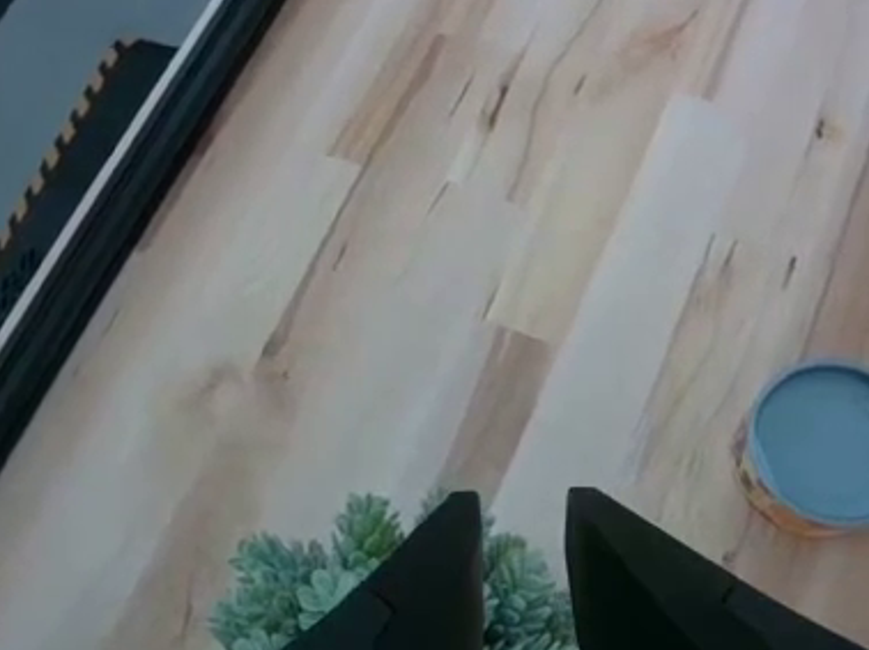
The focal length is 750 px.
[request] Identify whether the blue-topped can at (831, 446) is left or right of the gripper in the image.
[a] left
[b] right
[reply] [b]
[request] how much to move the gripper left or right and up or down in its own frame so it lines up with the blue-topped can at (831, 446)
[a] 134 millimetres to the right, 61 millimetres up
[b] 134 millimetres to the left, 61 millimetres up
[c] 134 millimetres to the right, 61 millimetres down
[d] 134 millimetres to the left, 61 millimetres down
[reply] [c]
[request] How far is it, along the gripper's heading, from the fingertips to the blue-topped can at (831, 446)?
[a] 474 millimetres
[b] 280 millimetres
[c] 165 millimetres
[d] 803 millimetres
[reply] [c]
